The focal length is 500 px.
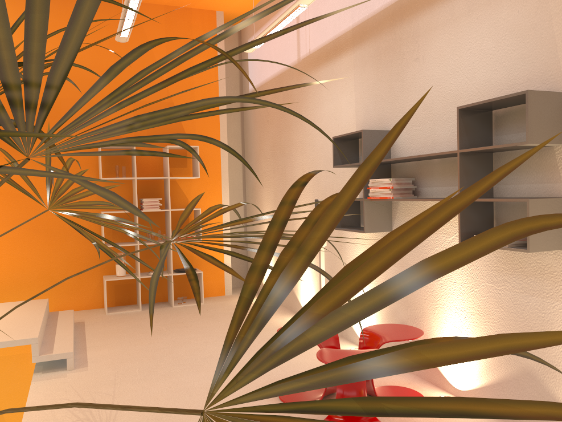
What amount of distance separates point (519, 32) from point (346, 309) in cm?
271

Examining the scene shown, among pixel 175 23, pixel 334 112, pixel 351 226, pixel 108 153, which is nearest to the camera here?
pixel 108 153

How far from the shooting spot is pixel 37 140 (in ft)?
19.7

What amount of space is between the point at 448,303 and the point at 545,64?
5.24 ft

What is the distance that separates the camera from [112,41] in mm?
6293

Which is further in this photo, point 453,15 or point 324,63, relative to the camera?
point 324,63

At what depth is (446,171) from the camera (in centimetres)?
337

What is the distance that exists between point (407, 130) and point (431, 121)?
0.27 meters

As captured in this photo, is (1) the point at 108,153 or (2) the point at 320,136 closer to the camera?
(1) the point at 108,153

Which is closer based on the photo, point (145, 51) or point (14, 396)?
point (145, 51)

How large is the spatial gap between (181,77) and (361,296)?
487 mm

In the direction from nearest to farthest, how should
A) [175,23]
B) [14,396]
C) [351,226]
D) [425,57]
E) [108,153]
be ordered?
[108,153]
[425,57]
[351,226]
[14,396]
[175,23]

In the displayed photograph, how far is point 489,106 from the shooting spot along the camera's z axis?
2840mm

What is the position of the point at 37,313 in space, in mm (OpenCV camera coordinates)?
(-2319, 975, 4798)

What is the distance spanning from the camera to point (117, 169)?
613 cm

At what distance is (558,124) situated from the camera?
253cm

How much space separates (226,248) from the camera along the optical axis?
691cm

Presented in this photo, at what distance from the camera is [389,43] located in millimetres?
3905

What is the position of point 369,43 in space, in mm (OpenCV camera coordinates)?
(731, -1380, 4162)

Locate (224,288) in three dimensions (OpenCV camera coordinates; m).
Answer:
(-0.77, 1.06, 6.92)

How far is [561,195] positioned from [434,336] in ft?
4.60

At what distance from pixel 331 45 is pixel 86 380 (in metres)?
3.58

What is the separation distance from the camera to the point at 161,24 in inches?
256
